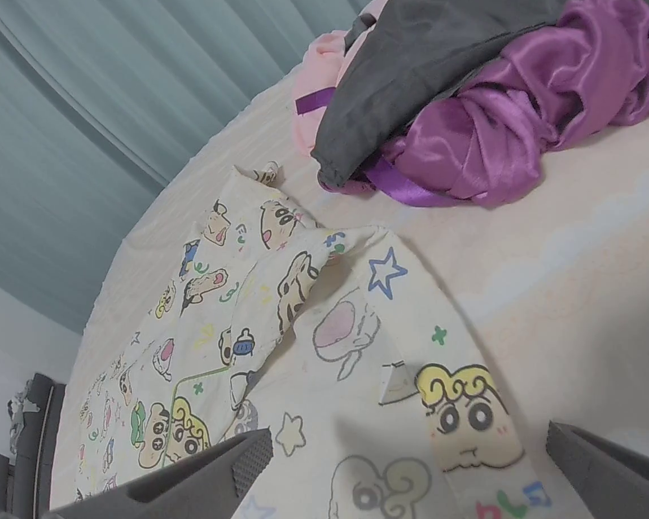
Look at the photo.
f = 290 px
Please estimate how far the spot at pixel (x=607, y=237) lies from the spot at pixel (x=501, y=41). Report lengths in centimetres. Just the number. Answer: 13.4
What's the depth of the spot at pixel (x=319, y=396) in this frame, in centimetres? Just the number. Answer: 12.7
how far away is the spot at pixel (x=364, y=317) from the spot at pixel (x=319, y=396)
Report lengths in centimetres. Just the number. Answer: 4.2
